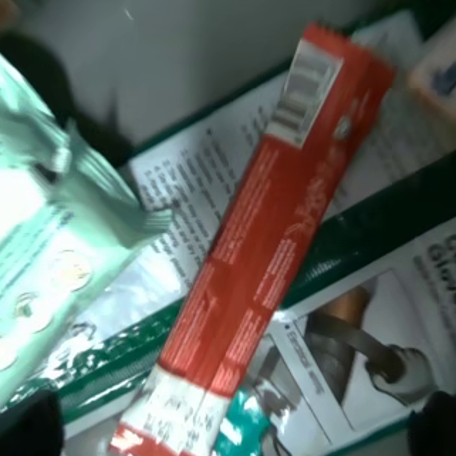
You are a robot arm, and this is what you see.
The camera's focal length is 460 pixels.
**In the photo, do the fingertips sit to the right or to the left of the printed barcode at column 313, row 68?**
left

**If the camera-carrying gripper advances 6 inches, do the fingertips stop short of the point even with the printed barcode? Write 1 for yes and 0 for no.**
0

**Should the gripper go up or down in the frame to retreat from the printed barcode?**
down

